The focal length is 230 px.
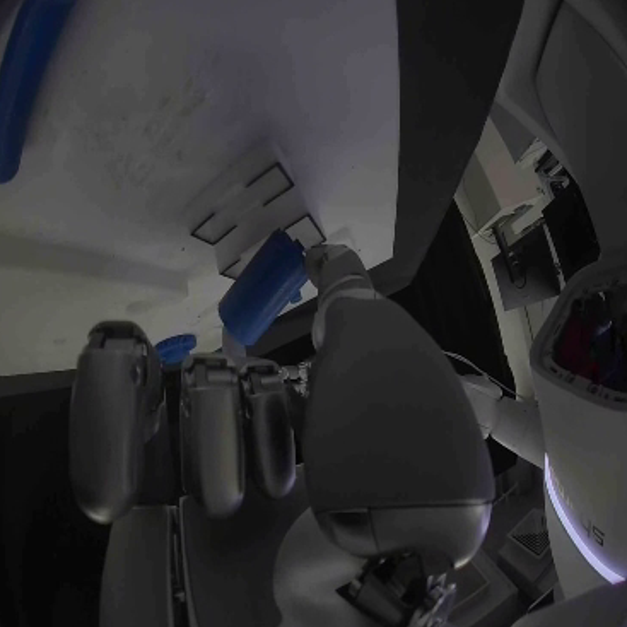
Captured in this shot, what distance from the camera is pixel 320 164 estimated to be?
123 mm

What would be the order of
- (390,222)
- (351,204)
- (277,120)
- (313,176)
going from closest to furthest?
(277,120) → (313,176) → (351,204) → (390,222)

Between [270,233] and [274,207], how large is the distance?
0.055 feet

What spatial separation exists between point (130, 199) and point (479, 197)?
1537mm

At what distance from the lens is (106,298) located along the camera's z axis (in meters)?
0.108

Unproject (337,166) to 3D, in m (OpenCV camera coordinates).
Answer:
(0.015, -0.071, 0.130)

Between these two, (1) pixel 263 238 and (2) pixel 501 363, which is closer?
(1) pixel 263 238

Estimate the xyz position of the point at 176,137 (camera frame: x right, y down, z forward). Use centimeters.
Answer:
(-5.3, -5.7, 7.2)

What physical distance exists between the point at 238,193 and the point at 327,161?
0.054 meters

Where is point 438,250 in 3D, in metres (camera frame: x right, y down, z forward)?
(0.750, -0.310, 1.264)

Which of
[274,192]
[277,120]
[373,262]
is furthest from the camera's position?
[373,262]

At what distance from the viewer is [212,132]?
7.9cm

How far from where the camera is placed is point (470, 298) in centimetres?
118.9

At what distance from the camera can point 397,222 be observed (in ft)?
0.775

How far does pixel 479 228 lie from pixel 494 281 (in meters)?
0.393

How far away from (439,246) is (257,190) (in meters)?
1.426

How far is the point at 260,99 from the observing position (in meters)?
0.076

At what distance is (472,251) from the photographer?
3.910 feet

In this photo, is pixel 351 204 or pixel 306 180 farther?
pixel 351 204

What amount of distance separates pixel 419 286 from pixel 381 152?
4.220 feet

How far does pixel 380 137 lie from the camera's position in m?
0.119

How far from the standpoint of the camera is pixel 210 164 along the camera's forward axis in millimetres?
92

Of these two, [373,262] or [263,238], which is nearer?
[263,238]
